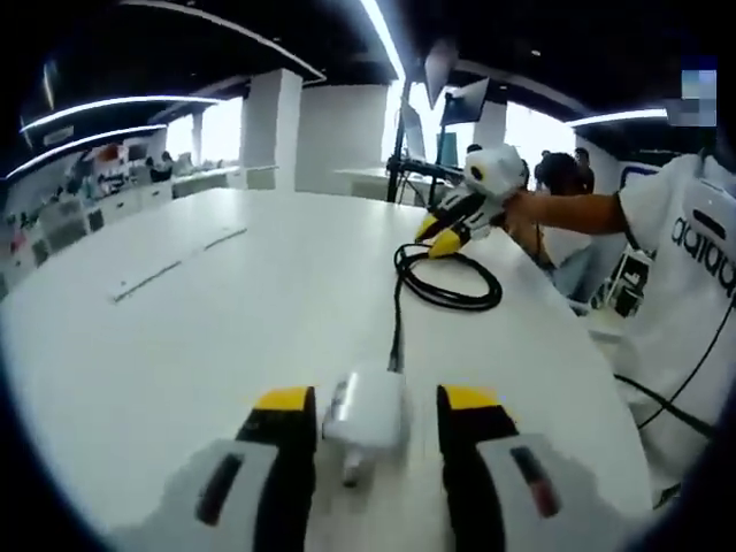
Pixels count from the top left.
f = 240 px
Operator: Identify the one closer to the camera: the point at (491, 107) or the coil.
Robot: The coil sits closer.
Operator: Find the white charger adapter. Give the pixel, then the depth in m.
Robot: (365, 411), 0.100 m
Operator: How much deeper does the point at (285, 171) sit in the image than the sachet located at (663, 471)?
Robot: I can't see the sachet here.
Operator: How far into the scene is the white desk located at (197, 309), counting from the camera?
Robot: 0.196 m or so.
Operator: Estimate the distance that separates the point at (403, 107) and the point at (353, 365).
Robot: Close to 0.855 m.
